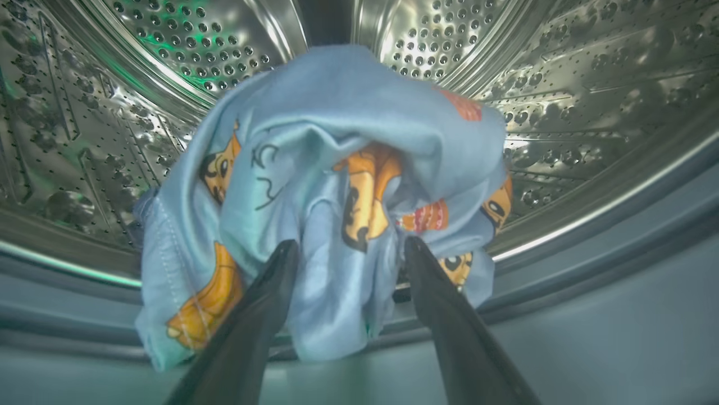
### What is the depth value of the spot at [595, 319] (millimeters)? Just the number.
104

### what is distance of the gasket near [590, 270] to the camera
(Unit: millimeters) Just the number.
113

### Estimate how far from the lens the spot at [598, 337] is. (Unit: millimeters) Just the number.
101

### For this photo, is the spot at [546, 347] or the spot at [640, 386] closer to the camera?
spot at [640, 386]

